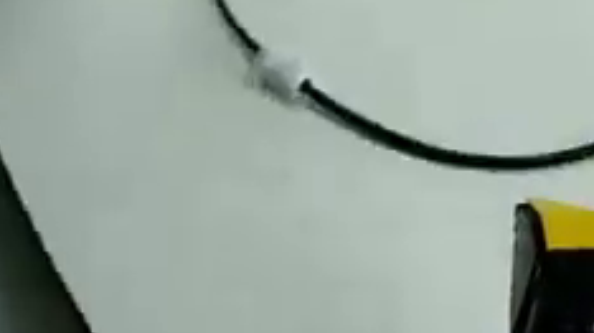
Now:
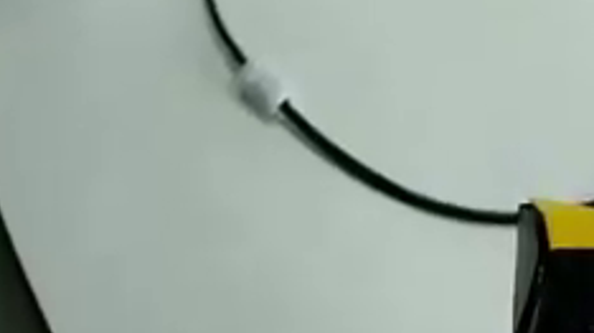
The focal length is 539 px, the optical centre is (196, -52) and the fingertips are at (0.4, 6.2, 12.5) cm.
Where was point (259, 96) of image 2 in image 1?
[279, 82]
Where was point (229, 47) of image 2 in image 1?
[243, 39]
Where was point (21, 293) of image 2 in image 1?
[71, 318]
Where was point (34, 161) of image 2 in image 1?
[57, 190]
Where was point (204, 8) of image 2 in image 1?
[215, 9]
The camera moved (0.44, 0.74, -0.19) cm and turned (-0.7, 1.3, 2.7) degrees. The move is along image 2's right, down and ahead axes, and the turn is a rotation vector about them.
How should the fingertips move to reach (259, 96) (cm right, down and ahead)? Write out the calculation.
Same point in image 1: (279, 82)
Lens distortion: too large to triangulate
Depth ≈ 29.1 cm
Right of the camera ≈ 3.5 cm
Down from the camera ≈ 8.2 cm
Offset = (right, down, depth) − fingertips = (3.5, 8.2, 29.1) − (0.4, 6.2, 12.5) = (3.1, 2.0, 16.6) cm
If I closed now, would that point be between the fingertips? no
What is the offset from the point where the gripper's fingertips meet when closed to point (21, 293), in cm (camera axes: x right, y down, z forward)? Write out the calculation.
Same point in image 1: (71, 318)
Lens distortion: too large to triangulate
Depth ≈ 25.3 cm
Right of the camera ≈ -10.1 cm
Down from the camera ≈ 19.9 cm
Offset = (right, down, depth) − fingertips = (-10.1, 19.9, 25.3) − (0.4, 6.2, 12.5) = (-10.5, 13.7, 12.8) cm
If I closed now, would that point be between the fingertips? no
